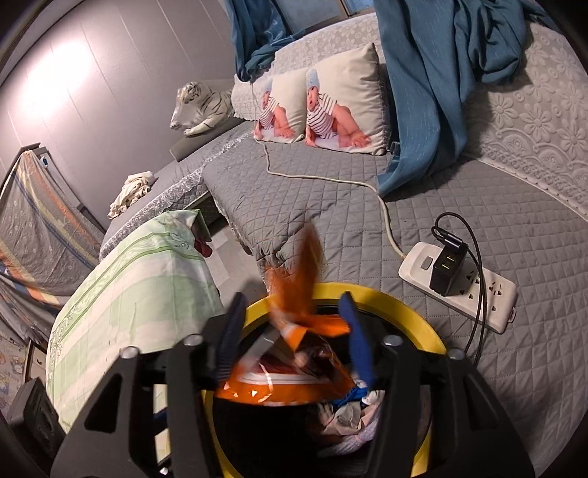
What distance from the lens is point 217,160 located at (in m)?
1.146

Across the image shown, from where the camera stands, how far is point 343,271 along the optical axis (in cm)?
38.0

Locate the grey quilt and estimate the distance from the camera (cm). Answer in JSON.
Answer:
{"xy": [477, 205], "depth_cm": 36.8}

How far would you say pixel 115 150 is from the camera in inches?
61.14

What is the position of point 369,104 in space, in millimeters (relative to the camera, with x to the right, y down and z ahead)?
(235, -419, 586)

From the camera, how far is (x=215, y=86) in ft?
5.447

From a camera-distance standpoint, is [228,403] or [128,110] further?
[128,110]

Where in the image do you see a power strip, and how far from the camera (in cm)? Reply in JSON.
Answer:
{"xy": [477, 290], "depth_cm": 23.3}

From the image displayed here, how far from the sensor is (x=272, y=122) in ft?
3.248

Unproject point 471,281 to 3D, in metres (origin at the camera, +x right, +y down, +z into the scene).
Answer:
(0.255, 0.060, 0.246)

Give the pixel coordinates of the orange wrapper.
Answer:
(294,331)

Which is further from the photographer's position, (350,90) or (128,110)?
(128,110)

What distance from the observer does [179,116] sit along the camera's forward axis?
1.575 metres

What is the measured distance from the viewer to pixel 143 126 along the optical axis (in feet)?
5.297

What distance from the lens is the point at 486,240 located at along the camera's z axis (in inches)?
12.09

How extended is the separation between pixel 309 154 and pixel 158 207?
38.98 inches

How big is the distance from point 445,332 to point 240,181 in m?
0.780

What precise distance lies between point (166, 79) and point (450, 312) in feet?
8.258

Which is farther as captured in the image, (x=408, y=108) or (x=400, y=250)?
(x=408, y=108)

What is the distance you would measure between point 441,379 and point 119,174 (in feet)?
8.212
